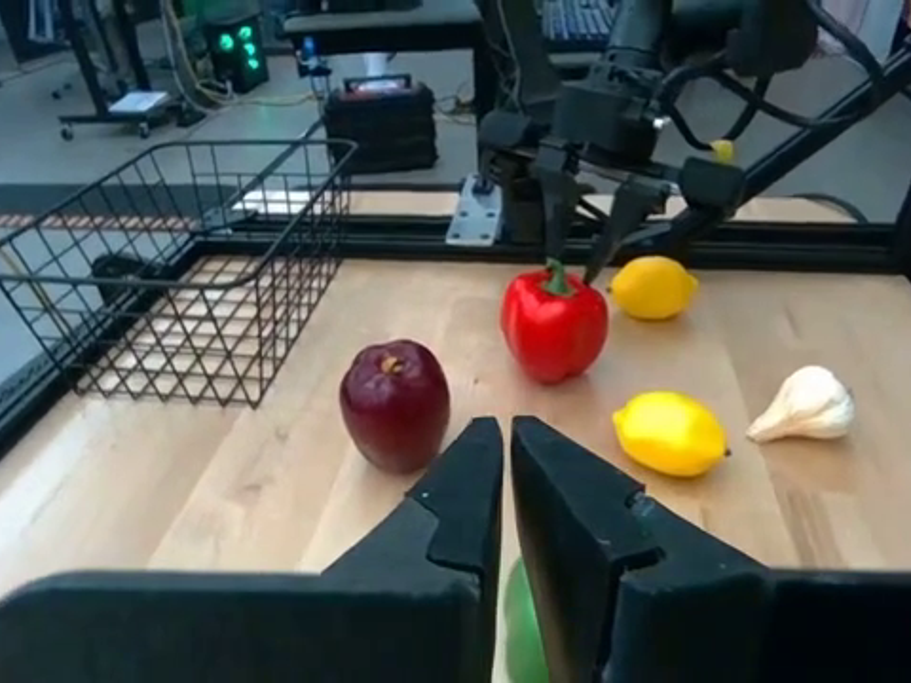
If this picture were rotated 90 degrees clockwise, which of the red pepper at (553, 312) or the lemon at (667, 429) would be further left?
The lemon.
Viewing this photo on a small screen that starts at the top and scrolls down, which of the lemon or the red pepper at (553, 312) comes into view first?
The red pepper.
Which way does the lemon travel if it's shoved outward, away from the photo's middle, left or right?
Right.
If the photo were rotated a quarter turn counterclockwise, would the lemon end up nearer the top or bottom?
Top.
